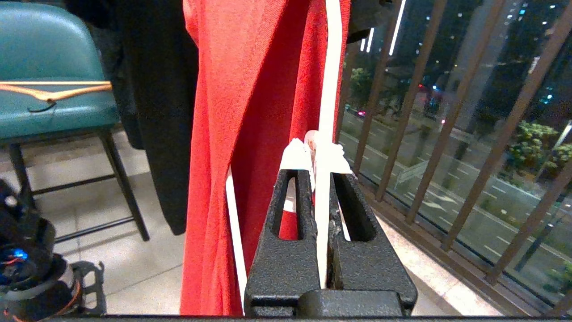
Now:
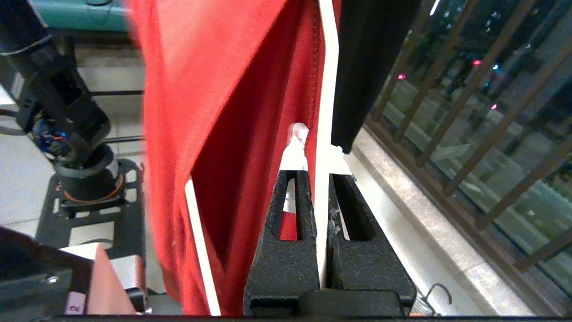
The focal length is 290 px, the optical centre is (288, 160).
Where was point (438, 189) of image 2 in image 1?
[401, 219]
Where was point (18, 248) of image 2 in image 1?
out of view
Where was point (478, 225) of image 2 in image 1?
[443, 246]
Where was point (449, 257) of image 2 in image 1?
[426, 285]
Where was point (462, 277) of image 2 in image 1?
[443, 302]
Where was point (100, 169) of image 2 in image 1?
[52, 283]
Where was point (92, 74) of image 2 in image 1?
[43, 171]
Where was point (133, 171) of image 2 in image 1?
[91, 273]
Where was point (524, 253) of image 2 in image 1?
[490, 264]
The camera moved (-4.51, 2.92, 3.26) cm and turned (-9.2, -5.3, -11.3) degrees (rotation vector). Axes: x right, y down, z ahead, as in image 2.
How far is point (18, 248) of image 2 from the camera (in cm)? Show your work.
In image 1: out of view, so can't triangulate
Depth ≈ 17.6 cm
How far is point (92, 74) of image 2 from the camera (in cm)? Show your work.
In image 1: (43, 171)
Lens distortion: small
Without the rotation = (43, 171) rotated by (9.2, 5.3, 11.3) degrees = (88, 82)
Disparity in y = 82 − 74 = 8 px, too small to triangulate
Depth ≈ 131.3 cm
